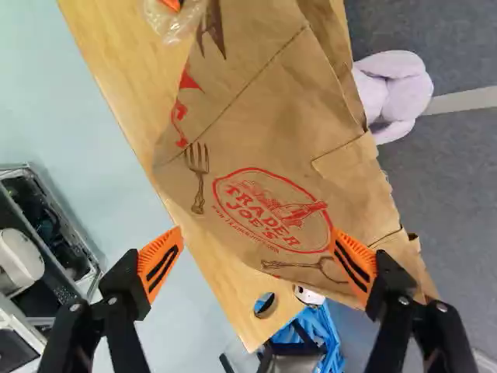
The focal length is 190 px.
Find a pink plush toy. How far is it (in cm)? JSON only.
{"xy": [394, 83], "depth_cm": 40.1}
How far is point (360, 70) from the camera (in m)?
0.408
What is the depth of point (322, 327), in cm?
146.4
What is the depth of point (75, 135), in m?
0.800
